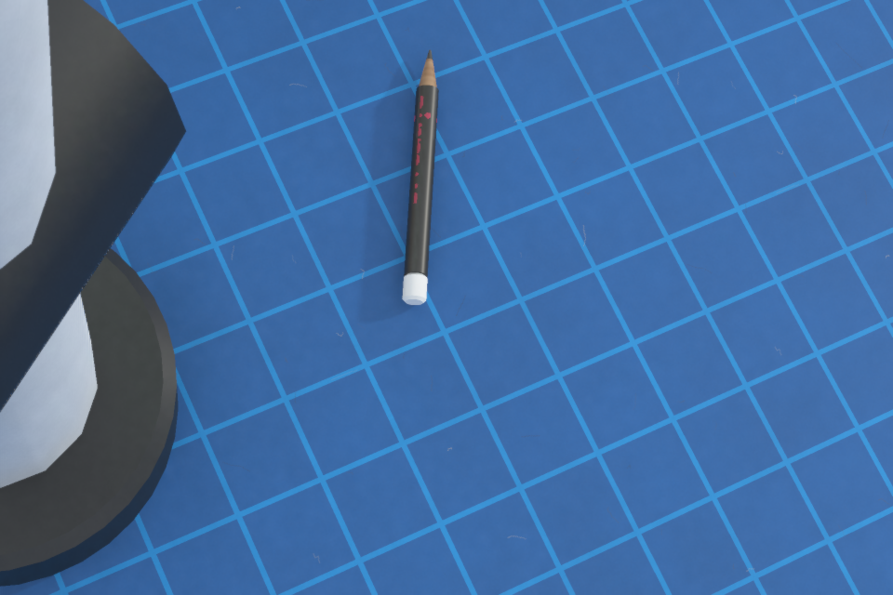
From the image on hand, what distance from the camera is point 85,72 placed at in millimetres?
337

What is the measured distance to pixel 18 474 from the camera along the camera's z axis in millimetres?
476

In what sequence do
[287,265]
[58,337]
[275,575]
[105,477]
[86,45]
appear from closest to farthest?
[86,45]
[58,337]
[105,477]
[275,575]
[287,265]

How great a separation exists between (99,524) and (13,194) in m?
0.205

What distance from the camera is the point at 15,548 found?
1.564 feet

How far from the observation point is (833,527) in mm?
550

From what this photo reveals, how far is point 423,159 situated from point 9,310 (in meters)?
0.249

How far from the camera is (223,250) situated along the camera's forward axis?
551 millimetres

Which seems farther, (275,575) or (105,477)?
(275,575)

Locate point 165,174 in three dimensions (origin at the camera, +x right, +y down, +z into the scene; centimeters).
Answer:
(-9.5, -4.2, 55.7)

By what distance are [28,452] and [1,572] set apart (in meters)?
0.045

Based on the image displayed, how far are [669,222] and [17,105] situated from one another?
345 millimetres

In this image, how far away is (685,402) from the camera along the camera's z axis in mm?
557

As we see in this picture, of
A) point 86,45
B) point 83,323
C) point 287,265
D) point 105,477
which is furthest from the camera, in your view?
point 287,265

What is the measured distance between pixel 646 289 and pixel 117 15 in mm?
208

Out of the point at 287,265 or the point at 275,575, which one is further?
the point at 287,265

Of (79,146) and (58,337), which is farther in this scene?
(58,337)

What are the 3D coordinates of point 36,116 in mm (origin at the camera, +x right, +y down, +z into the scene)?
(-72, -32, 289)

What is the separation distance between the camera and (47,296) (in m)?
0.345

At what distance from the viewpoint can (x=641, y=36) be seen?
0.600 metres

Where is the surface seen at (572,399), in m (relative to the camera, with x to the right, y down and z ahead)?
(0.042, 0.034, 0.551)

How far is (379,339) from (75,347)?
0.136 metres

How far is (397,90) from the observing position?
579mm
